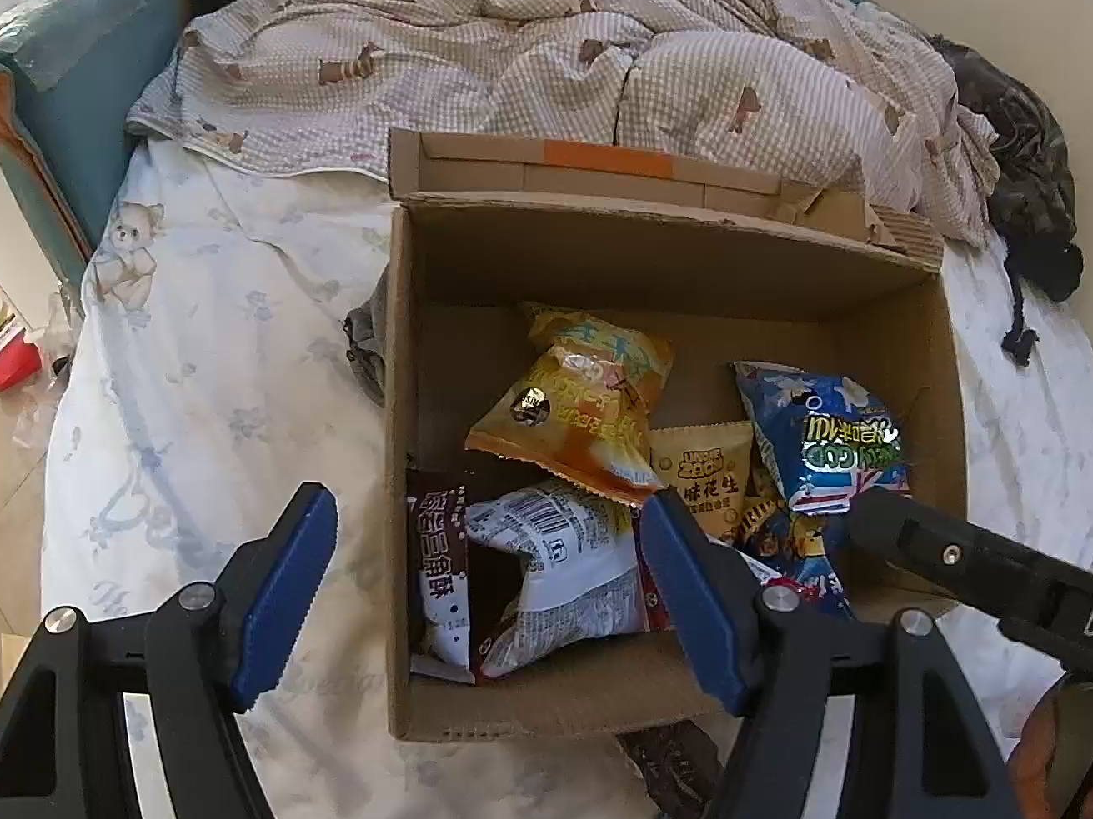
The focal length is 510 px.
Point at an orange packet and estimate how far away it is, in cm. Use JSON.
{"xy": [578, 415], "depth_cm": 20.0}
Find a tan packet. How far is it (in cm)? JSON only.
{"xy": [703, 460], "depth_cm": 23.9}
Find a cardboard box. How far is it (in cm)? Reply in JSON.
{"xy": [494, 227], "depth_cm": 18.3}
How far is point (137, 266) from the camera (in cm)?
34.8
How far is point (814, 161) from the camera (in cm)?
35.3
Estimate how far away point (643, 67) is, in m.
0.39
